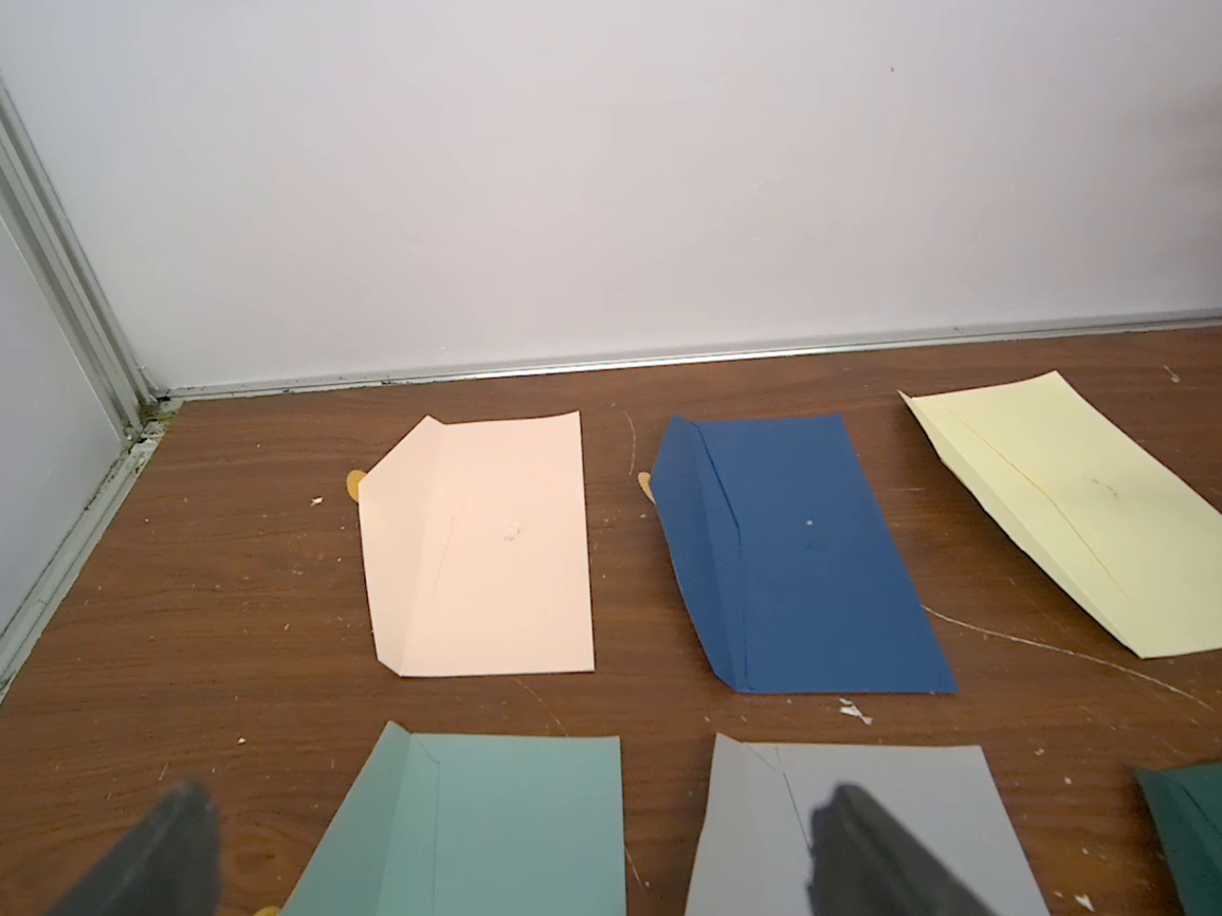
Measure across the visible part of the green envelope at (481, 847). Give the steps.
Real size ≈ 13.9 cm
Edge pixels: (317, 847), (623, 847)
Apparent size = 623 − 317 = 306 px
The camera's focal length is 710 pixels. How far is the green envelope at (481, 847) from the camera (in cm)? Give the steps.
Distance = focal length × real size / apparent size = 710 × 13.9 / 306 = 32.3 cm
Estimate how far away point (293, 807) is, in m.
0.358
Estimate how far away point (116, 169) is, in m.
0.589
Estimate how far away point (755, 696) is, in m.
0.377
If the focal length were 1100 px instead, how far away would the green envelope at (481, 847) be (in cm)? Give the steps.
Distance = focal length × real size / apparent size = 1100 × 13.9 / 306 = 50.0 cm
